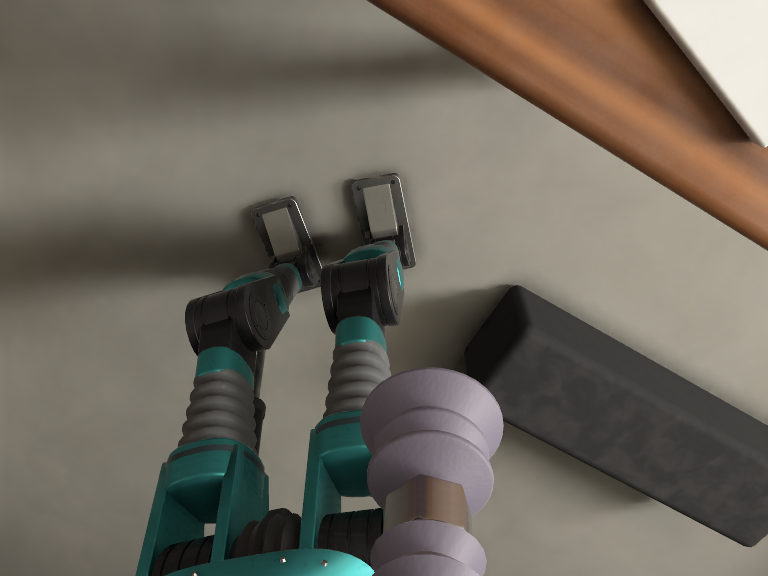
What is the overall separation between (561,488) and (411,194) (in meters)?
0.799

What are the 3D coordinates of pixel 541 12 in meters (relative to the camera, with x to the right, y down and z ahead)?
(0.092, -0.161, 0.408)

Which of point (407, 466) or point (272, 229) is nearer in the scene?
point (407, 466)

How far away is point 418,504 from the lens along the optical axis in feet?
0.321

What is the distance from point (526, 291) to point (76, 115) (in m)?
0.926

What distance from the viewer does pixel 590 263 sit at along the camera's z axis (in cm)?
139.6

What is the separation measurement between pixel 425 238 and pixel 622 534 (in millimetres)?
905

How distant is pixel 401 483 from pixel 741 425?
1.519m

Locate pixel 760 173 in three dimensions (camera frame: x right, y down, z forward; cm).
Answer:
(23.8, -7.2, 44.2)

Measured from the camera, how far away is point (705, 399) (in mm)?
1435

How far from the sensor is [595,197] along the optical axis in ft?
4.390

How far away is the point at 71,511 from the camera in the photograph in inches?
68.46

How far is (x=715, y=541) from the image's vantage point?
1.689 meters

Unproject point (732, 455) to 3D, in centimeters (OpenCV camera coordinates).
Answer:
(66.6, 32.0, 133.6)

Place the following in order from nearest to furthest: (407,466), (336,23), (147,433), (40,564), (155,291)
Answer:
(407,466)
(336,23)
(155,291)
(147,433)
(40,564)

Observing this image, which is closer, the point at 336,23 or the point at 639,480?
the point at 336,23

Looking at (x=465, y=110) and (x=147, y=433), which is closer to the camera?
(x=465, y=110)

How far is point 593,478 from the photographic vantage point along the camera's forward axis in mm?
1624

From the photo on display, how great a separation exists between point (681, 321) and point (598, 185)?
0.354 metres

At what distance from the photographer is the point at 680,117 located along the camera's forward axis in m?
0.429

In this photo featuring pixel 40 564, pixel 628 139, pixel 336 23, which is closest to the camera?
pixel 628 139

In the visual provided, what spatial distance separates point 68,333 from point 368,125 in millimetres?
800

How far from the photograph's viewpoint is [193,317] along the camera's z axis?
3.135 ft
